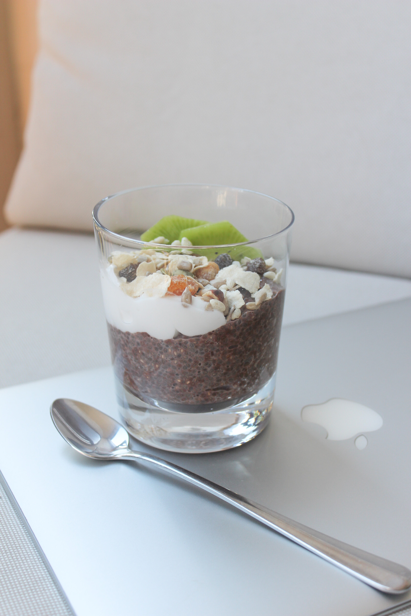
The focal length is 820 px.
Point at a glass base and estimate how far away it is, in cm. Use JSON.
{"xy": [196, 423], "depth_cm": 34.4}
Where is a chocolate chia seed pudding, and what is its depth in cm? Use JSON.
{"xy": [193, 326], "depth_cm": 32.2}
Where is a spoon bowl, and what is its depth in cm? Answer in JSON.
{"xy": [89, 429], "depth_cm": 36.2}
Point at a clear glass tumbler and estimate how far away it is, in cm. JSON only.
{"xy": [198, 327], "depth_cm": 32.3}
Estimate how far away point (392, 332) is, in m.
0.46
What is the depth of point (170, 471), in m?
0.33
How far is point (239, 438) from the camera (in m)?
0.36
